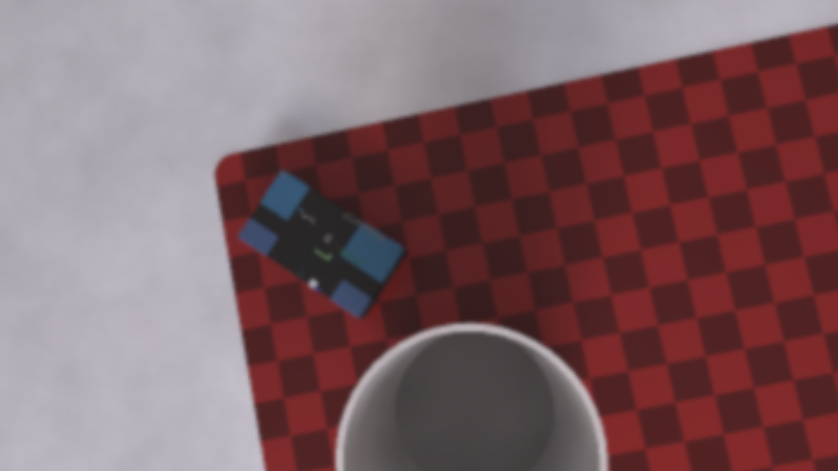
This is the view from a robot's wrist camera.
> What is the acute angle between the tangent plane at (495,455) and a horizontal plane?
Approximately 0°
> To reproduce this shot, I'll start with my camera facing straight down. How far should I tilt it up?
Approximately 7°
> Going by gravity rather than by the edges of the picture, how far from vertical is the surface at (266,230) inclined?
Approximately 90°
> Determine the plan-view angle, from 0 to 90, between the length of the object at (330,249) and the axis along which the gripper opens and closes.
Approximately 32°
